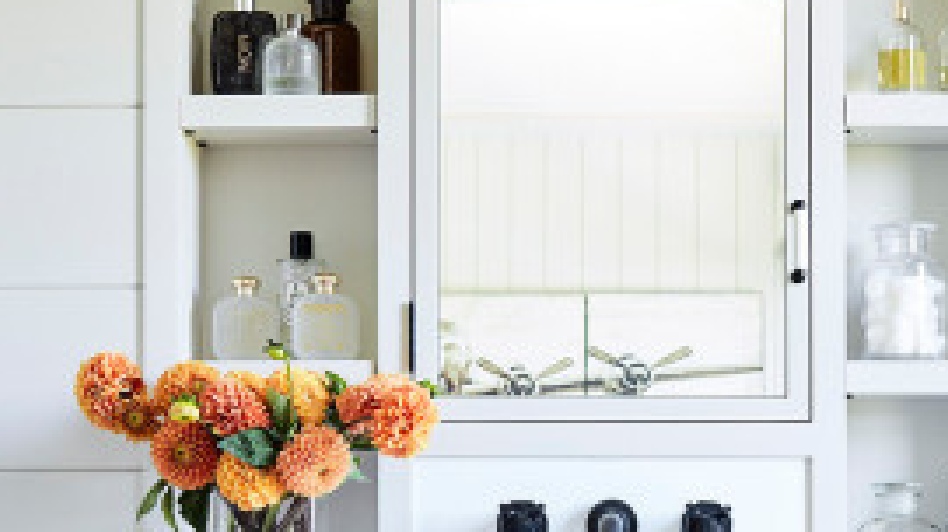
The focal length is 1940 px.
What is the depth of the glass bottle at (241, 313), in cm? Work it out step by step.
Edge pixels: (245, 275), (245, 362)
Real size: about 10.2 cm
Size in the image = 362 - 275 = 87 px
Depth = focal length * real size / size in the image = 1940 * 10.2 / 87 = 227.4 cm
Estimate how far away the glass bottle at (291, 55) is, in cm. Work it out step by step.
Edge pixels: (291, 14), (291, 96)
Real size: about 9.7 cm
Size in the image = 96 - 14 = 82 px
Depth = focal length * real size / size in the image = 1940 * 9.7 / 82 = 229.5 cm
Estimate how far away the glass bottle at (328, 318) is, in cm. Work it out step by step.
Edge pixels: (324, 272), (324, 364)
Real size: about 10.8 cm
Size in the image = 364 - 272 = 92 px
Depth = focal length * real size / size in the image = 1940 * 10.8 / 92 = 227.7 cm
